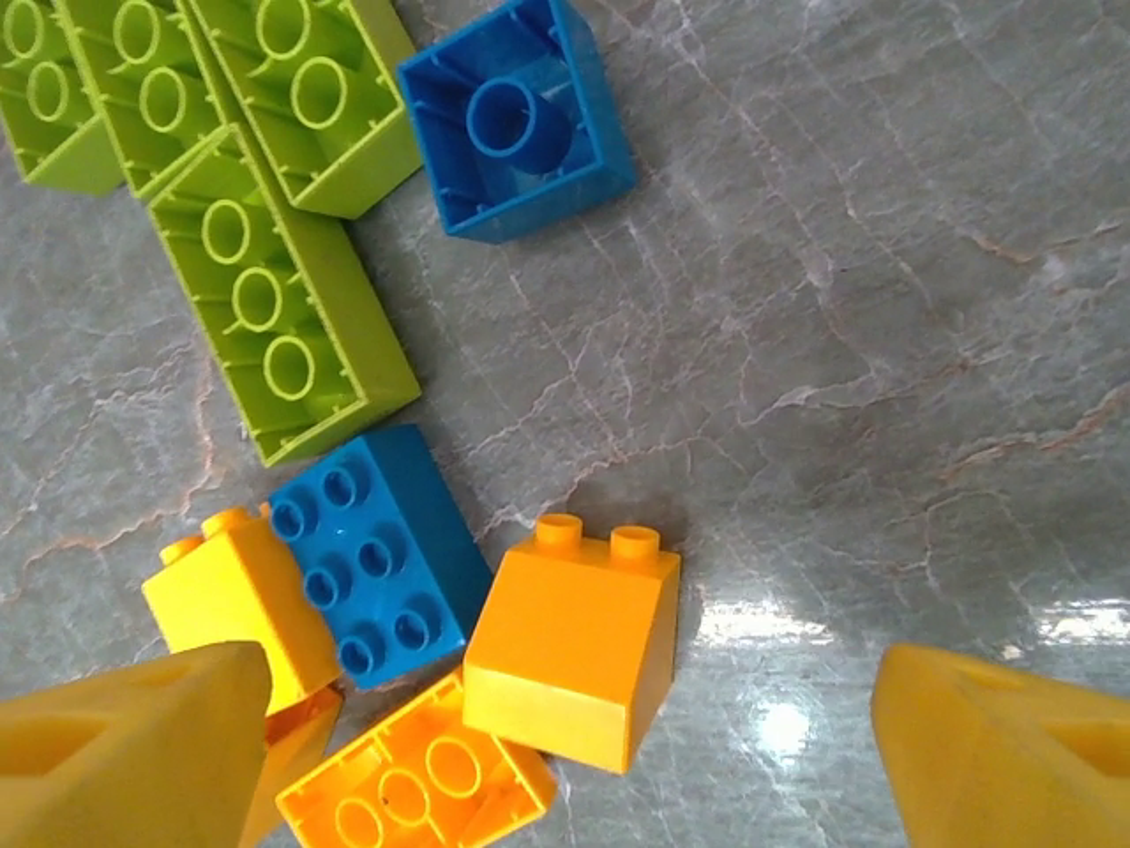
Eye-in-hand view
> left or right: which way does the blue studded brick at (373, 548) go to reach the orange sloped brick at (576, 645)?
right
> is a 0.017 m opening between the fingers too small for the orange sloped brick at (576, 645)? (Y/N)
Y
